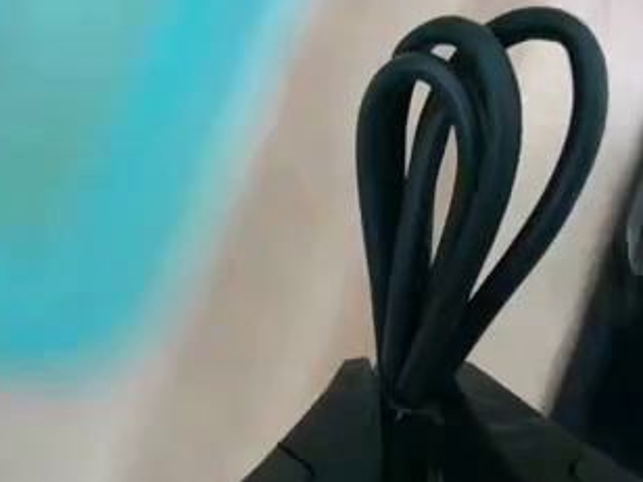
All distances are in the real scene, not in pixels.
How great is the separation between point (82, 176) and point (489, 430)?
14.8 centimetres

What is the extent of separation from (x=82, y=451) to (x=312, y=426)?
138 millimetres

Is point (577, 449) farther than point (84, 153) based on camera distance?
No

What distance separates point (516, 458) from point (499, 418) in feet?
0.034

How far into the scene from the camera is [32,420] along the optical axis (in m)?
0.185

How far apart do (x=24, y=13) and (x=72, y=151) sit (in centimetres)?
3.8

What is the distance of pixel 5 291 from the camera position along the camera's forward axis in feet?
0.596

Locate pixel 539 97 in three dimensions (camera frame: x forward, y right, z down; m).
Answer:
(0.241, 0.078, -0.051)

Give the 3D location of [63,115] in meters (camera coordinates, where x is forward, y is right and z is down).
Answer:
(0.188, -0.070, -0.034)

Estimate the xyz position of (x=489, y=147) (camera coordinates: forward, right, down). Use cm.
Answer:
(8.6, 2.1, -1.2)

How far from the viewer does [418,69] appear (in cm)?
8.9

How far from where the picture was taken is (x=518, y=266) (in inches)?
3.69

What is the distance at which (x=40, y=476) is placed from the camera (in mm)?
187

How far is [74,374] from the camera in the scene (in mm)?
191

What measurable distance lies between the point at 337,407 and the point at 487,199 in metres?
0.033

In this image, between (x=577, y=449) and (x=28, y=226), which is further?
(x=28, y=226)

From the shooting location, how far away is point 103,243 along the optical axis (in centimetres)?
19.5

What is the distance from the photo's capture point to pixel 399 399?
0.092m

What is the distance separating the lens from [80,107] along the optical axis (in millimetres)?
190
